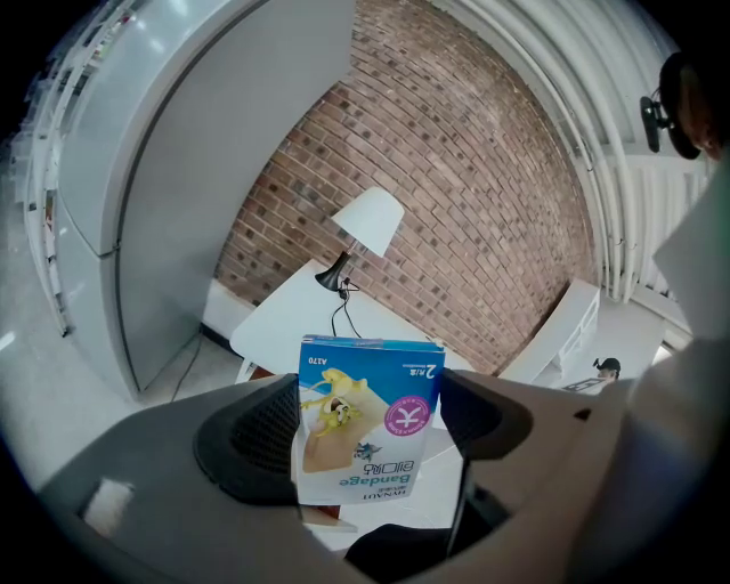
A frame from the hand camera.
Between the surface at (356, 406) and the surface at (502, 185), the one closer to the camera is the surface at (356, 406).
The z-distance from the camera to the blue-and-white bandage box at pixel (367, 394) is 3.1 in.
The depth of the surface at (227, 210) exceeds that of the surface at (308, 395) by 17.1 in.
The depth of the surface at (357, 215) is 19.0 in.
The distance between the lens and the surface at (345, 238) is 29.5 in.
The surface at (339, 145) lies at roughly 23.5 in from the camera.
